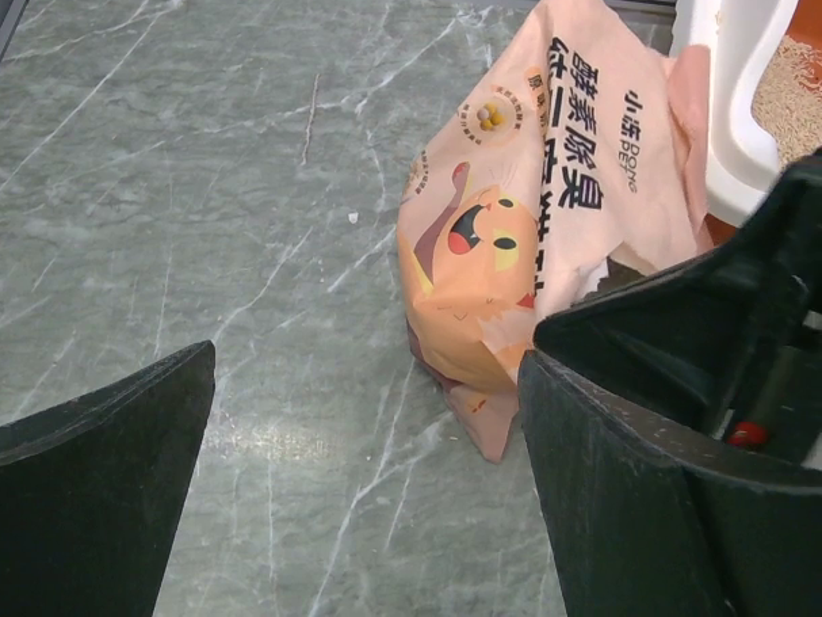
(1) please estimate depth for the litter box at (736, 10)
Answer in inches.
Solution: Roughly 15.3 inches from the viewpoint.
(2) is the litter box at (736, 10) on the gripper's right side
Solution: yes
